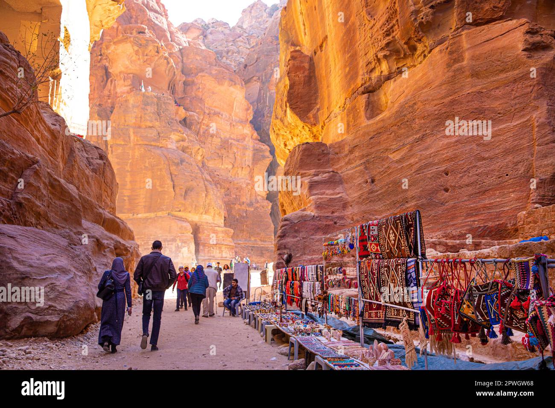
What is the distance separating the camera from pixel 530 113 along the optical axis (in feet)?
31.3

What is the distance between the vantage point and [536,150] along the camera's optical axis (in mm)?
9180

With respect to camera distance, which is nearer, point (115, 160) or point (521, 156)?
point (521, 156)

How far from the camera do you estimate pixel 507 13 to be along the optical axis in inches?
473

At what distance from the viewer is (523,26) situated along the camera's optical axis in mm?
10625

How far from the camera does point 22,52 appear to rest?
58.7ft

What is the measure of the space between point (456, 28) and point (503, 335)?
11877mm

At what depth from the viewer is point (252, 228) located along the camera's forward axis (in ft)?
186

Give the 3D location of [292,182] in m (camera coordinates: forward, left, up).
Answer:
(18.53, -0.77, 1.07)

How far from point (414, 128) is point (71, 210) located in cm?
1149

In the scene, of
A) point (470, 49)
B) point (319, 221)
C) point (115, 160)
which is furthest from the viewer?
point (115, 160)

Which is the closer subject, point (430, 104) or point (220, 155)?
point (430, 104)

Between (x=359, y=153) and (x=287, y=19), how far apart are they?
1739 centimetres

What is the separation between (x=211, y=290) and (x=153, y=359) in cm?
710

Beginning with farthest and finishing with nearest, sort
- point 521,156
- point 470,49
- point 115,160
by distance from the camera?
point 115,160
point 470,49
point 521,156

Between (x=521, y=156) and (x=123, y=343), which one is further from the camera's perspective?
(x=521, y=156)

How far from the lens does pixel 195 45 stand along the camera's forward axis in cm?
6769

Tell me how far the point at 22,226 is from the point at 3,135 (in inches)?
98.0

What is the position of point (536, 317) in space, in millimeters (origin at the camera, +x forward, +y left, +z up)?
(3326, -2346, -1029)

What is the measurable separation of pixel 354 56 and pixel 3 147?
49.0 feet

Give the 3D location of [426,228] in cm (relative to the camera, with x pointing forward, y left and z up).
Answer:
(1095, -444, -75)

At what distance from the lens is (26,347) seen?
18.8 feet

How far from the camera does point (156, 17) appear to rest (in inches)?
2388
